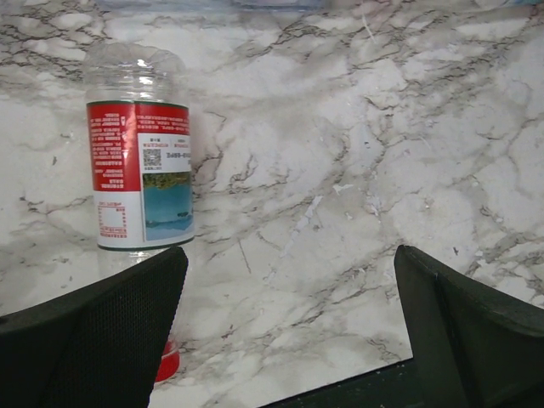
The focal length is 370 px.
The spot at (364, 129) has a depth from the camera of 30.9 cm.
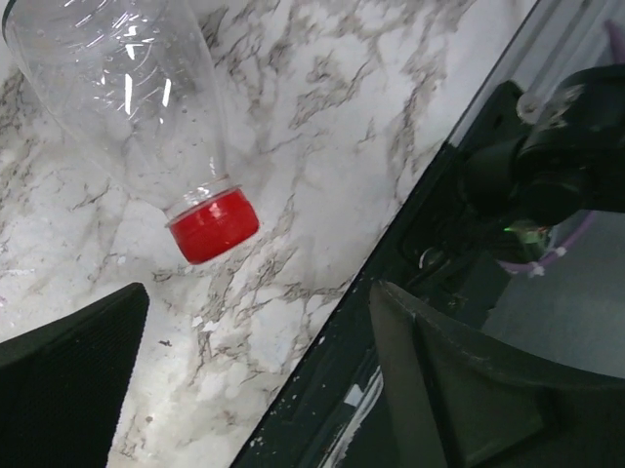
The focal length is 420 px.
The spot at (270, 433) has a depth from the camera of 31.5 cm.
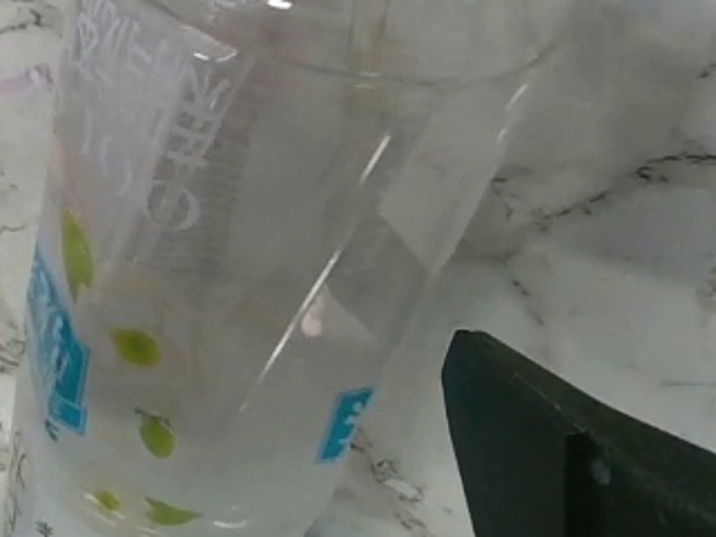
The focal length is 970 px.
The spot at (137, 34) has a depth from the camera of 11.0 cm.
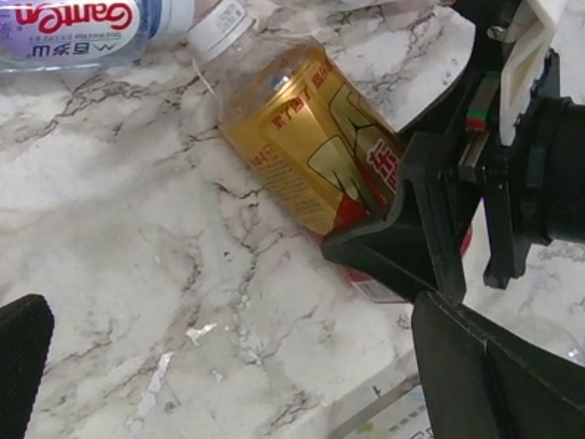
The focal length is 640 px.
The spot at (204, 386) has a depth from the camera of 33.0 cm.
